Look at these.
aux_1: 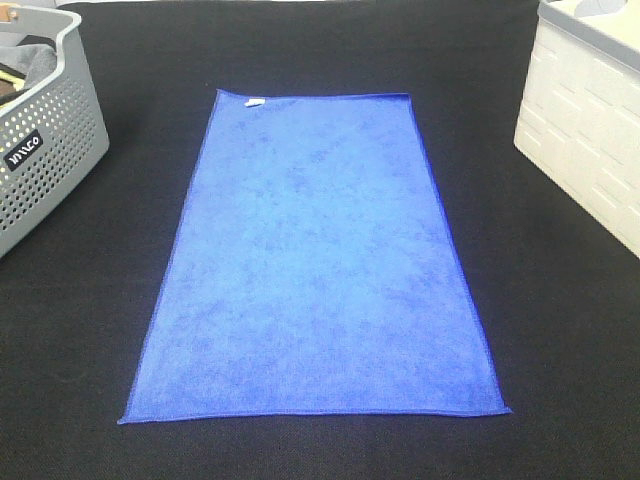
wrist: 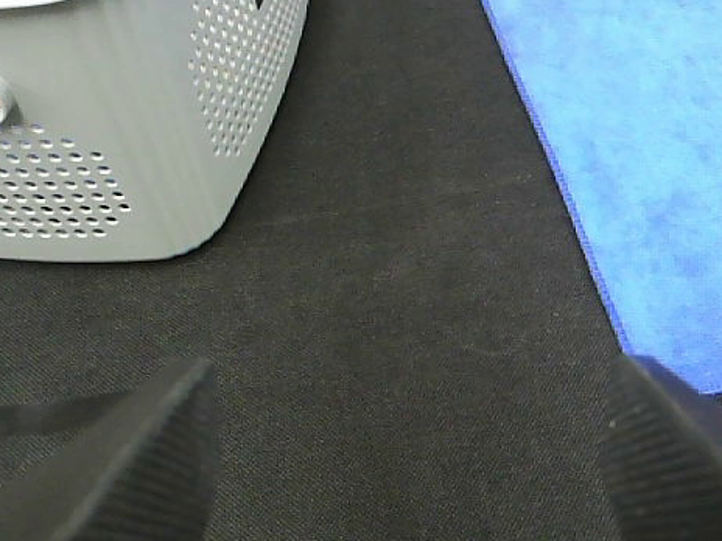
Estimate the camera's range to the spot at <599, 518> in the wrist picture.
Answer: ~35.5 centimetres.
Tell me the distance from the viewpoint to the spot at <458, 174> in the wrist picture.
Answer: ~48.6 centimetres.
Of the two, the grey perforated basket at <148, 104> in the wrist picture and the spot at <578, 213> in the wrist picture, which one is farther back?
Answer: The spot at <578, 213> in the wrist picture.
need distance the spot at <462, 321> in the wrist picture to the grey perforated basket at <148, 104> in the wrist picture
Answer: ~19.8 centimetres.
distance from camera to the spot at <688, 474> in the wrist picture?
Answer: ~9.1 centimetres.
